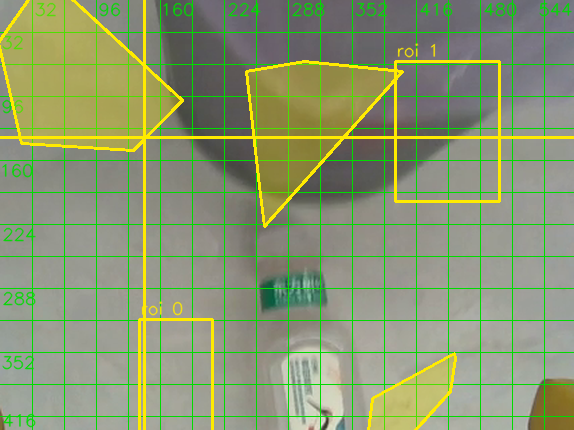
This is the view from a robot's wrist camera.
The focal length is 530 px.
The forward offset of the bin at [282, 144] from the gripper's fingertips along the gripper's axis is 0.196 meters.
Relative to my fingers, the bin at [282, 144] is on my right.
